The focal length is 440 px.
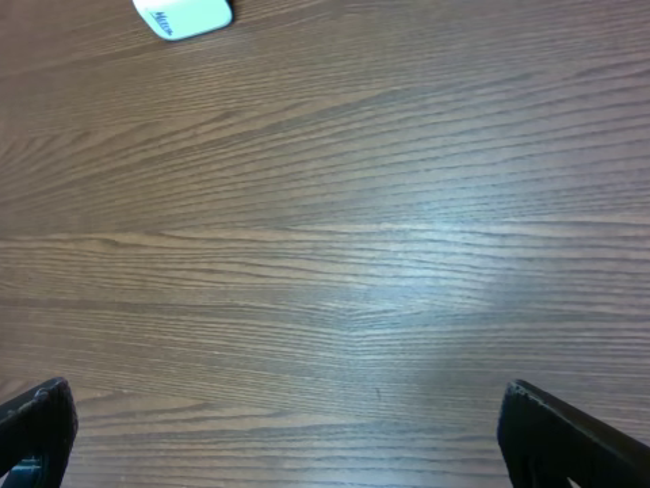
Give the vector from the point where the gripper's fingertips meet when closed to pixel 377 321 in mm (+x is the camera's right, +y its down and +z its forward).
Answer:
(52, 31, 282)

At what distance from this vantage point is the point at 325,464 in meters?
0.37

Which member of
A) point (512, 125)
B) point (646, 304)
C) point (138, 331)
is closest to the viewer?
point (646, 304)

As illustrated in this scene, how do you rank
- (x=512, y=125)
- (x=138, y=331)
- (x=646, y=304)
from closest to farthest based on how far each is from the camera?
(x=646, y=304) < (x=512, y=125) < (x=138, y=331)

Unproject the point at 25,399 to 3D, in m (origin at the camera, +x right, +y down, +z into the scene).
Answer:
(-0.055, 0.029, 0.076)

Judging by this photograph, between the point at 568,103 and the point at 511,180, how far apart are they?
73 mm

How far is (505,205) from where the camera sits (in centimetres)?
36.3

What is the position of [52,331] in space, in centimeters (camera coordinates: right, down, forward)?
(-30.2, 9.7, 45.9)

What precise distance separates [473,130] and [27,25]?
0.56 metres

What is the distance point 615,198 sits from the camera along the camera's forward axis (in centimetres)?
34.5

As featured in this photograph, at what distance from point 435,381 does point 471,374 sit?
28 millimetres

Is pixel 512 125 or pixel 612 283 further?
pixel 512 125

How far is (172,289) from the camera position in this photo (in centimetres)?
42.8

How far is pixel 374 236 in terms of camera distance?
1.265 feet

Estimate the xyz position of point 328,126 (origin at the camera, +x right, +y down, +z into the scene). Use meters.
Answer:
(0.002, -0.108, 0.409)

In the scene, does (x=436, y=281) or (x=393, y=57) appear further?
(x=393, y=57)

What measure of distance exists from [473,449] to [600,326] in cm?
13.1

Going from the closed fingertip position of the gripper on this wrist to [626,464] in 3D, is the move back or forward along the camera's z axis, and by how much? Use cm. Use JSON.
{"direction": "back", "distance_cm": 2.9}

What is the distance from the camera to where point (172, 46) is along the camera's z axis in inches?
18.29

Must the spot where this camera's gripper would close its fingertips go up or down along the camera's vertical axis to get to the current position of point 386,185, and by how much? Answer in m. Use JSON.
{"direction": "up", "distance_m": 0.086}

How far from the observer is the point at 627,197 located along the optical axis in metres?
0.34

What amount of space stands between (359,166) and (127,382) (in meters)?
0.31

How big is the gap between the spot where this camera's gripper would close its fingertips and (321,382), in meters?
0.30

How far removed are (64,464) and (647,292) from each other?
376 millimetres

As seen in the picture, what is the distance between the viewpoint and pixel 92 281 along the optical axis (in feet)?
1.49

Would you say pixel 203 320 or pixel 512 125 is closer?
pixel 512 125

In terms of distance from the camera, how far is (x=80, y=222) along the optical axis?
0.47 m
